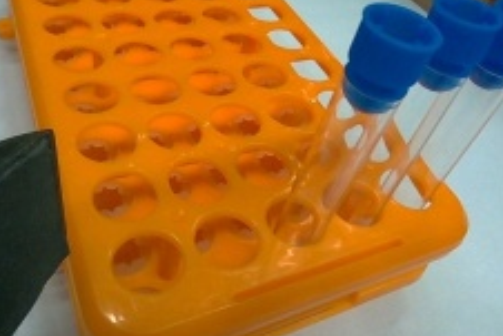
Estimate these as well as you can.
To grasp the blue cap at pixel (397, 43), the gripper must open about 15 mm.
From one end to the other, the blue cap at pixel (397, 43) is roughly 22 mm.
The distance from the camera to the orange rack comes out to 186 mm.
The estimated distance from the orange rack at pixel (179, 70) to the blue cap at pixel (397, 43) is 110 mm.
